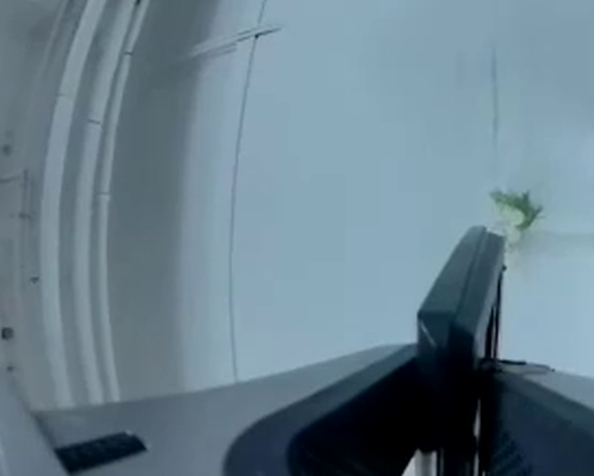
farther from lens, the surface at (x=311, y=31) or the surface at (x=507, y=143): The surface at (x=311, y=31)
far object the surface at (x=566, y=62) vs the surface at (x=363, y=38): The surface at (x=363, y=38)
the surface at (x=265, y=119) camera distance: 1.45 m
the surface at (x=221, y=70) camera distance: 1.67 m
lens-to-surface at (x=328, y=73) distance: 1.23 m
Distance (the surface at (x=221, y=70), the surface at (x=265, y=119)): 0.48 m
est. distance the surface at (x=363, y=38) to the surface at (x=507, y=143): 0.70 m
